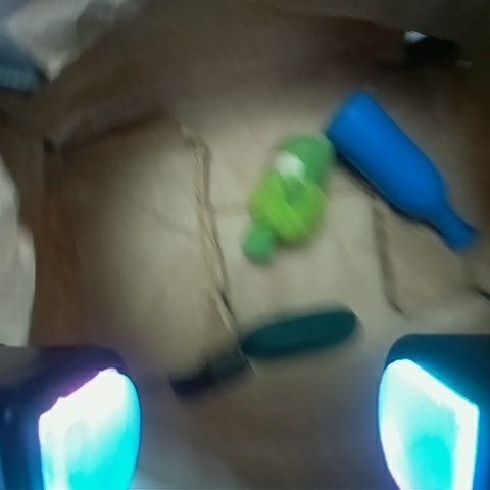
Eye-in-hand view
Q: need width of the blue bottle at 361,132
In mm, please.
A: Around 32mm across.
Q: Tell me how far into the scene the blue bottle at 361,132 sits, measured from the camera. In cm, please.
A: I'd estimate 18.3cm.
